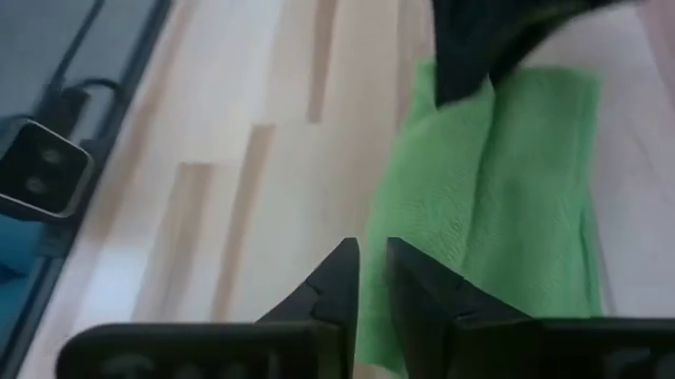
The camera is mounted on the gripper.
Looking at the surface at 408,305 and the surface at 111,145, the one further back is the surface at 111,145.
The 3D distance between the surface at 353,30 and the surface at 410,323 comes to 20.7 cm.
Straight-line distance, the surface at 408,305 to the surface at 512,76: 15.9 cm.
Seen from the camera, the surface at 512,76 lies at a depth of 18.6 cm.
From the viewpoint of this photo, the surface at 245,179 is 19.7 cm away.
Measured from the camera, the surface at 353,30 is 23.2 cm away.
